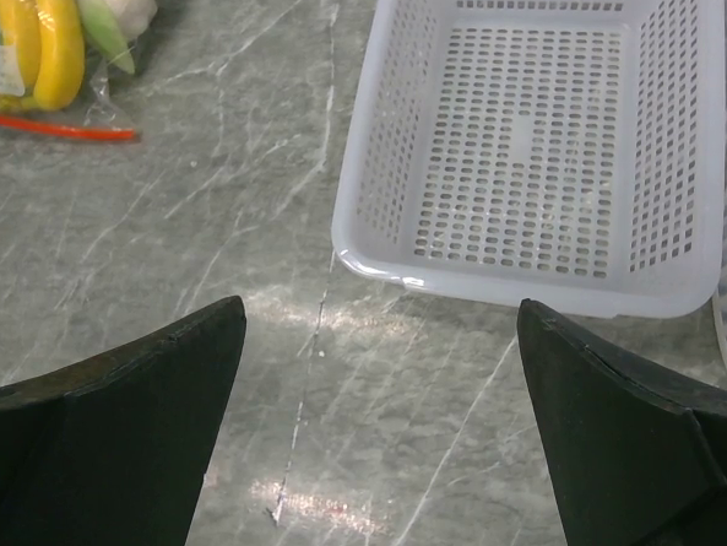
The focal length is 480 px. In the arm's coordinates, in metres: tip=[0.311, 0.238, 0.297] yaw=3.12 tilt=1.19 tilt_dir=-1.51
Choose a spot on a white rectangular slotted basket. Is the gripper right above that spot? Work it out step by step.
White rectangular slotted basket: pixel (535, 152)
Where the gripper would land: (454, 370)
Error right in the image ≈ 0.083 m
Error up in the image ≈ 0.200 m
Image right, in the arm's axes = (cos(yaw), sin(yaw)) = (cos(3.12), sin(3.12)) = (-1.000, 0.022)
Image up, in the arm's axes = (-sin(yaw), cos(yaw)) = (-0.022, -1.000)
Move = error right × image right + error up × image up = 0.083 × (-1.000, 0.022) + 0.200 × (-0.022, -1.000) = (-0.087, -0.198) m
Target = tip + move = (0.311, 0.238) + (-0.087, -0.198) = (0.224, 0.040) m
Distance to move = √((-0.087)² + (-0.198)²) = 0.216 m
Lined up (within 0.02 m)? 0.216 ≥ 0.02, so no
